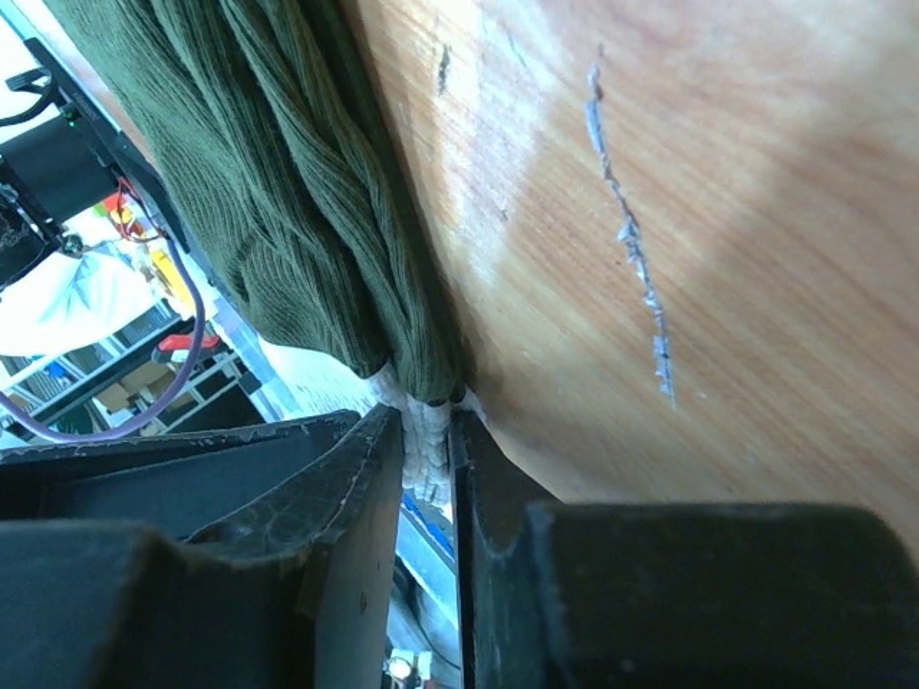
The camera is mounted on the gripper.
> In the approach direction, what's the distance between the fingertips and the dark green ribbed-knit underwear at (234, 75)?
1.2 cm
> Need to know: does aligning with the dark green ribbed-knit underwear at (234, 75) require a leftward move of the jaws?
yes
